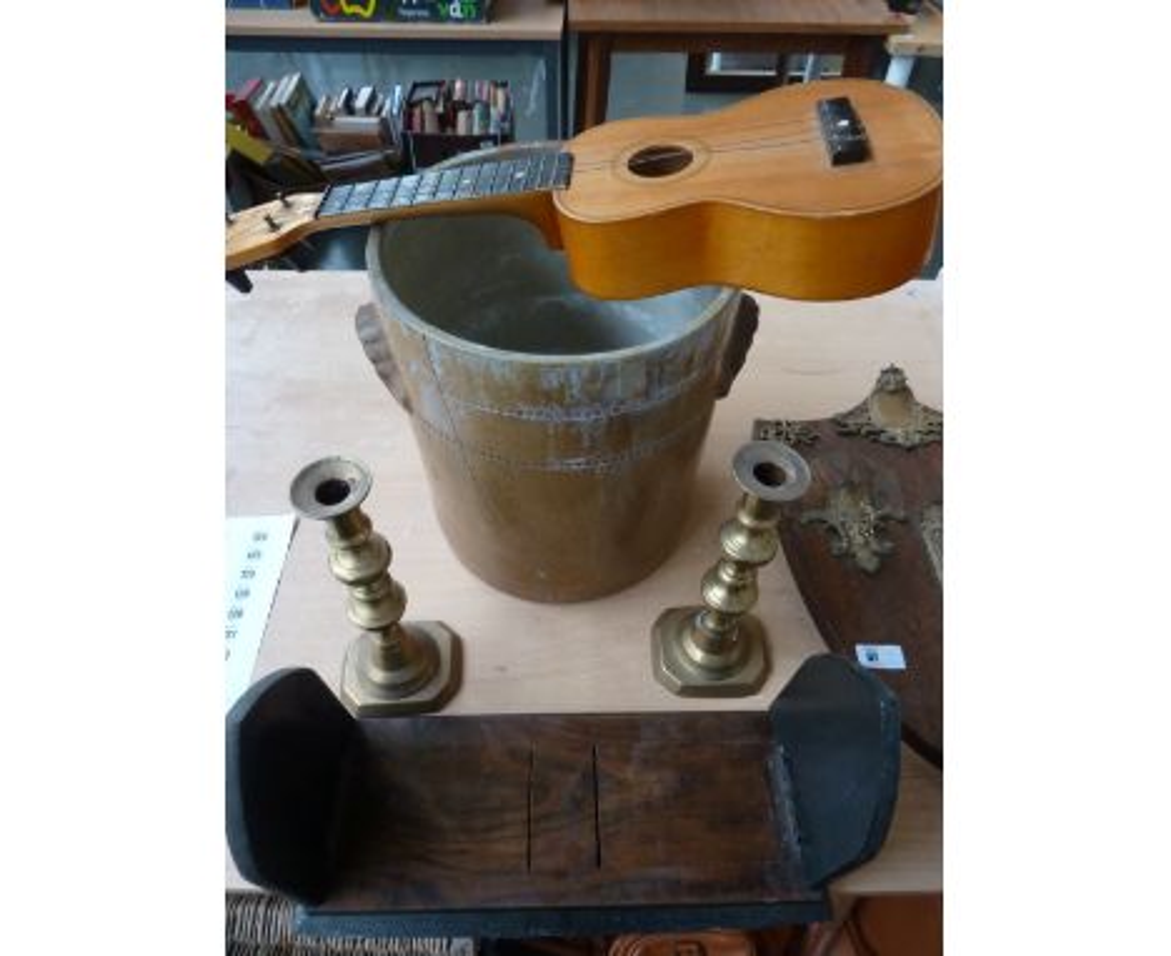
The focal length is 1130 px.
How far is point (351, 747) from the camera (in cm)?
80.8
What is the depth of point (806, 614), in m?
0.920
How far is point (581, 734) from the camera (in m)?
0.831
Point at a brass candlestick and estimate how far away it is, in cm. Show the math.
Position in the image: (376, 601)
Endpoints: (321, 459), (419, 711)
Size in the image = √((419 - 321)² + (711 - 459)²) = 270 px
True size ≈ 20.0 cm
Depth = focal length × true size / size in the image = 1130 × 20.0 / 270 = 83.7 cm
